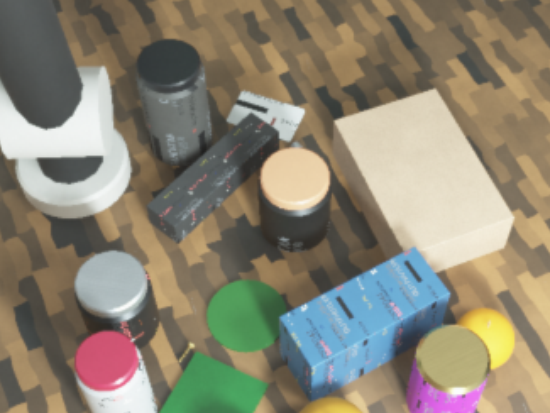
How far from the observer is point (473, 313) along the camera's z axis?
3.459ft

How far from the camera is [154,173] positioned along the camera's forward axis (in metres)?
1.227

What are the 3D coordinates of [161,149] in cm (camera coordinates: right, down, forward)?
(-13.3, -6.7, 120.5)

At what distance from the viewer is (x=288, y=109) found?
4.187 feet

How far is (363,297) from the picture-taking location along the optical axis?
1024mm

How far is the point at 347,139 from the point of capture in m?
1.166

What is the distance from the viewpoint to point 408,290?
1.027 meters

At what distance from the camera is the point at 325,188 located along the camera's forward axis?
108.8 cm

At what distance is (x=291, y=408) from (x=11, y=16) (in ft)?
1.571

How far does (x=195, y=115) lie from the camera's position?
3.801 feet

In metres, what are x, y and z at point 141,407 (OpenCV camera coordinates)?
(-0.130, 0.196, 0.995)

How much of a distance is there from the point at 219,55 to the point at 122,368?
0.526 m

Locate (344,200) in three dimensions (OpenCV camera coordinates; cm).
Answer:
(8.3, -0.7, 120.0)

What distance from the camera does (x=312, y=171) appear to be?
1098 mm
